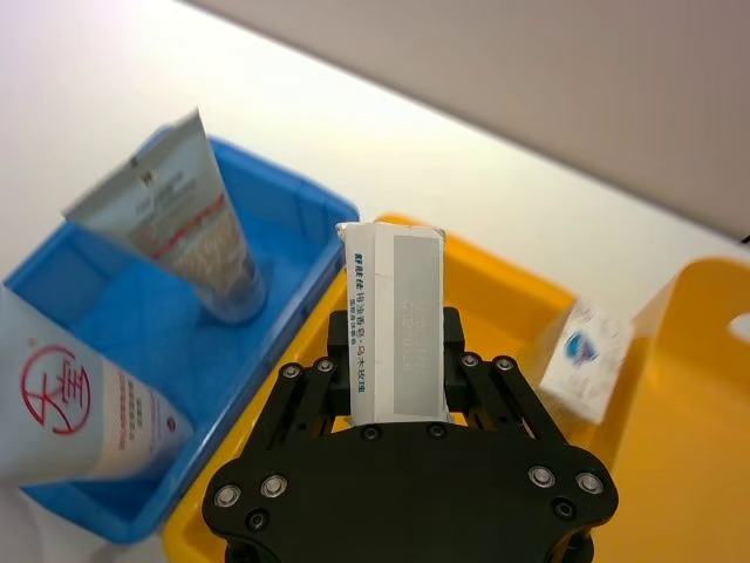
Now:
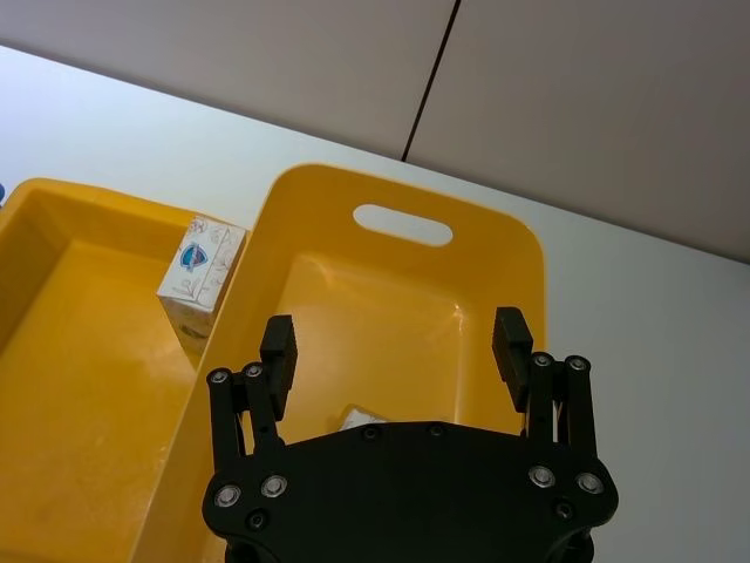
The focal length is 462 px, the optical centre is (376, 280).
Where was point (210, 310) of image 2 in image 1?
[599, 420]
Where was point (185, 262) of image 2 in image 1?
[571, 353]
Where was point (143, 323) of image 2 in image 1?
hidden
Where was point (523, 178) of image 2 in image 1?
out of view
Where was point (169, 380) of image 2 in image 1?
hidden
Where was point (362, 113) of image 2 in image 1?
[719, 181]
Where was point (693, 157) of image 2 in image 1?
out of view
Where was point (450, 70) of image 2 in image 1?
out of view
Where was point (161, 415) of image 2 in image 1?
hidden
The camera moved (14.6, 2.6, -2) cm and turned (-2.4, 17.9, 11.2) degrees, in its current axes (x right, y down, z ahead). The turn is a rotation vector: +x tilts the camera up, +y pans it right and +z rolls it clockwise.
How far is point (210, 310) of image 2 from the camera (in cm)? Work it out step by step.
In image 1: (599, 420)
Lens distortion: small
Corrected for the turn = (599, 420) rotated by (2.4, -17.9, -11.2) degrees = (457, 359)
Parallax in x = 457 - 210 = 247 px
Pixels from centre = 457 - 376 = 81 px
Depth = (focal length * move right - pixels from centre * move ahead) / parallax = (462 * 14.6 - 81 * (-2)) / 247 = (6745.2 - (-162)) / 247 = 6907.2 / 247 = 28.0 cm
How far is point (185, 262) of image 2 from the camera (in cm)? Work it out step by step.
In image 1: (571, 353)
Lens distortion: small
Corrected for the turn = (571, 353) rotated by (2.4, -17.9, -11.2) degrees = (424, 306)
Parallax in x = 424 - 185 = 239 px
Pixels from centre = 424 - 376 = 48 px
Depth = (focal length * move right - pixels from centre * move ahead) / parallax = (462 * 14.6 - 48 * (-2)) / 239 = (6745.2 - (-96)) / 239 = 6841.2 / 239 = 28.6 cm
